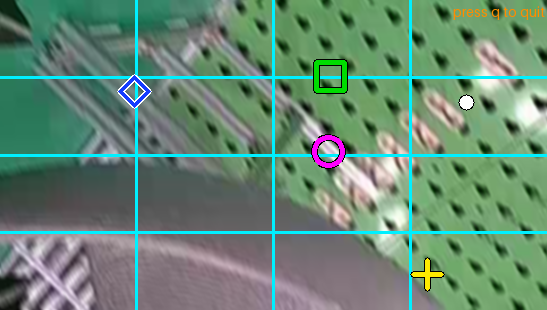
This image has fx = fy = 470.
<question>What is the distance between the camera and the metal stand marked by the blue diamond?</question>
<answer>41.1cm.</answer>
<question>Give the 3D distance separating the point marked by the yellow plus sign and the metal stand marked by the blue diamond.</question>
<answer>65.2cm.</answer>
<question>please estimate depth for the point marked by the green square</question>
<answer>78.7cm.</answer>
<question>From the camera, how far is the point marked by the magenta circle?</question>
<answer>80.4cm.</answer>
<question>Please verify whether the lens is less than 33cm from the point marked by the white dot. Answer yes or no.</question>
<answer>No.</answer>
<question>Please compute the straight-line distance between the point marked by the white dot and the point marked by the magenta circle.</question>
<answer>22.6cm.</answer>
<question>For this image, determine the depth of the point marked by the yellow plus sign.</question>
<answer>85.2cm.</answer>
